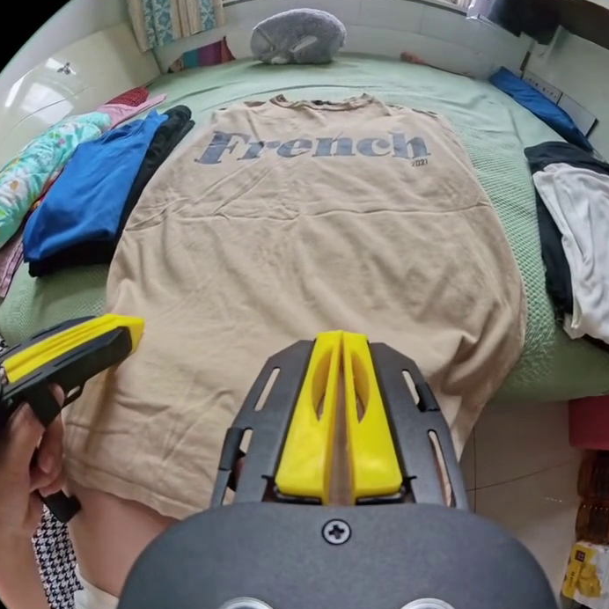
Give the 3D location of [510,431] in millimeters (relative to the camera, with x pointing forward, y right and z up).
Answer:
(476, 593, -353)

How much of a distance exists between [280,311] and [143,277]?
188 mm

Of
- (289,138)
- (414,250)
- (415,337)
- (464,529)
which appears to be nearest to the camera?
(464,529)

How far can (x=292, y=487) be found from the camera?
0.176 feet

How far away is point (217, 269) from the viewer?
0.817 ft

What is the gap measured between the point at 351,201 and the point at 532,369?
281 millimetres

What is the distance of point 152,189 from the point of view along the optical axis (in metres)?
0.34

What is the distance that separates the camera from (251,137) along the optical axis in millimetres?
375

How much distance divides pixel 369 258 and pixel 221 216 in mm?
185

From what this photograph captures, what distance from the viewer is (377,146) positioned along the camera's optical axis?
1.068 ft

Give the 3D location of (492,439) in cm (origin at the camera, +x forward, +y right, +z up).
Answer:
(47.8, 51.9, -36.5)

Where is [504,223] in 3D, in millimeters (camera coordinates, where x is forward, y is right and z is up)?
(238, 246, 115)

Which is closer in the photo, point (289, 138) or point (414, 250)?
point (414, 250)

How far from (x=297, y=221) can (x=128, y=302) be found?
0.22m

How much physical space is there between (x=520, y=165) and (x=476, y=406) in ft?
1.45

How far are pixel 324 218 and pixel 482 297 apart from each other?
7.15 inches

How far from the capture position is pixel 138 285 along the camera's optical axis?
0.27 m

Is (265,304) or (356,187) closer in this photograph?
(265,304)

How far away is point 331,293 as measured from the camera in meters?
0.22

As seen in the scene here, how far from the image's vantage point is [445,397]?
171 millimetres

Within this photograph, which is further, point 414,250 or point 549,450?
point 549,450

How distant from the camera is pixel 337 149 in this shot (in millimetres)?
330

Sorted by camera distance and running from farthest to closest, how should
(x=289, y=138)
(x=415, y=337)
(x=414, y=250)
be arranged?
1. (x=289, y=138)
2. (x=414, y=250)
3. (x=415, y=337)
